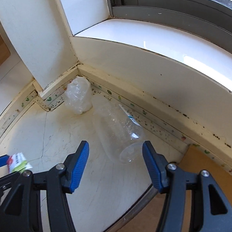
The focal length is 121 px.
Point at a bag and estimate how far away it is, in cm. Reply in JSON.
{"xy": [78, 97], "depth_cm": 18.4}
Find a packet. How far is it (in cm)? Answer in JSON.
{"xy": [18, 162], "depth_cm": 18.1}
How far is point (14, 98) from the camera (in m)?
0.24
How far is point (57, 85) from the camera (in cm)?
22.9
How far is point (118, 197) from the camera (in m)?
0.14
